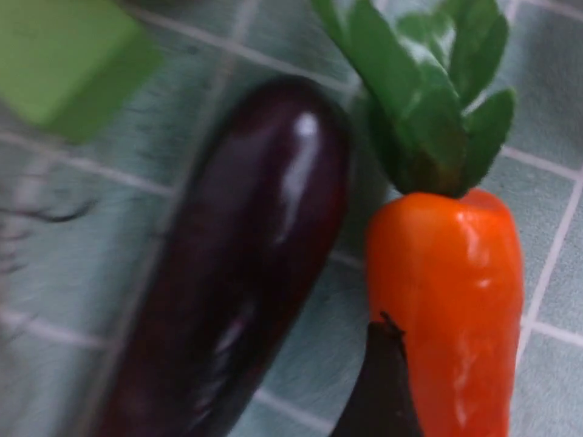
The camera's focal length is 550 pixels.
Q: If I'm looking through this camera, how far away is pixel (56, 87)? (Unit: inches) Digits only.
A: 5.5
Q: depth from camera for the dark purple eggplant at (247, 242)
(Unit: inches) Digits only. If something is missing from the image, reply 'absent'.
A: 5.2
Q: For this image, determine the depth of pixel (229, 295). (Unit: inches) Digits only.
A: 5.2
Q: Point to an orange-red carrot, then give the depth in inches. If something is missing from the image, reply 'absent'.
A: (448, 292), 4.7 inches
